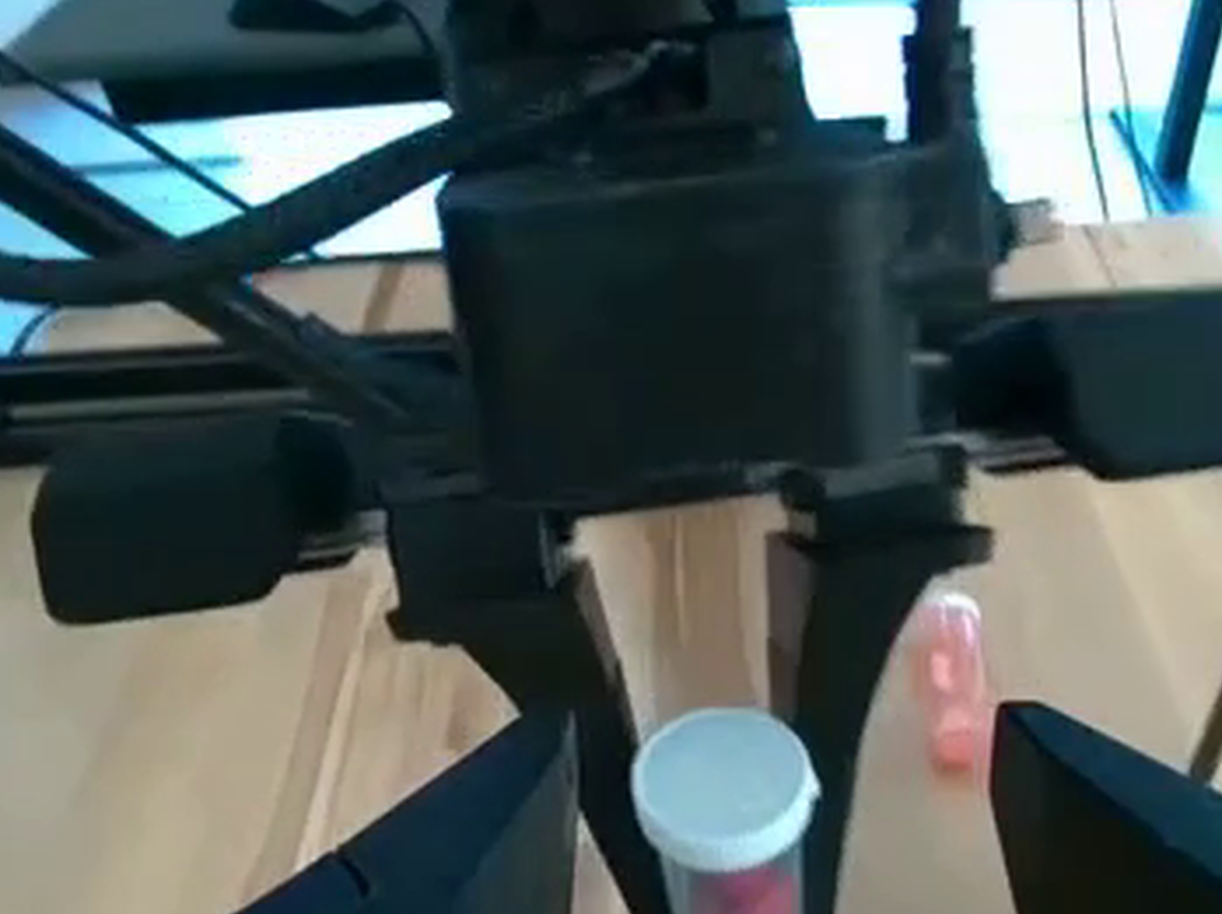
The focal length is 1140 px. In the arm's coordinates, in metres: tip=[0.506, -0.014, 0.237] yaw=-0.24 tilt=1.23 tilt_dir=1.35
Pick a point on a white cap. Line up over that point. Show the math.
White cap: pixel (730, 842)
Where the gripper would land: below the picture
Gap right in the picture ≈ -0.008 m
Gap up in the picture ≈ 0.024 m
Picture right, in the arm's axes = (cos(yaw), sin(yaw)) = (cos(-0.24), sin(-0.24)) = (0.971, -0.238)
Picture up, in the arm's axes = (-sin(yaw), cos(yaw)) = (0.238, 0.971)
Move = gap right × picture right + gap up × picture up = -0.008 × (0.971, -0.238) + 0.024 × (0.238, 0.971) = (-0.002, 0.025) m
Goal = tip + move = (0.506, -0.014) + (-0.002, 0.025) = (0.504, 0.011) m
Distance to move = √((-0.002)² + 0.025²) = 0.025 m
Already lined up (within 0.02 m)? 0.025 ≥ 0.02, so no
